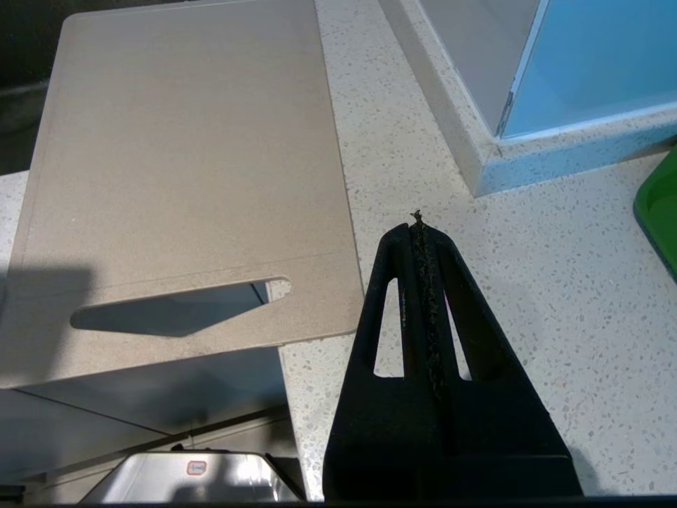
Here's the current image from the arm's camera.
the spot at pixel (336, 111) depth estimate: 39.6 cm
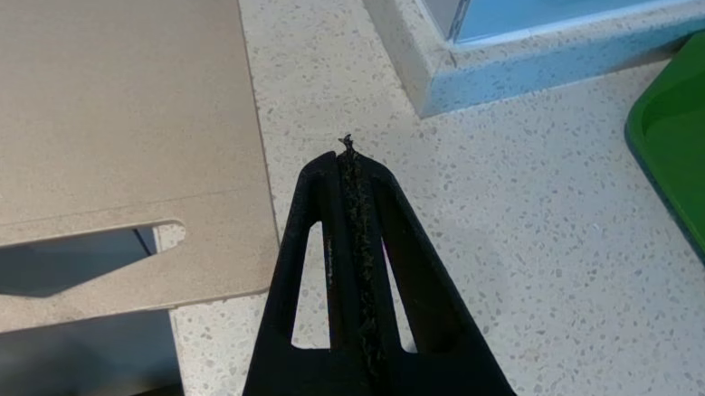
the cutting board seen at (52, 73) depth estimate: 34.7 cm
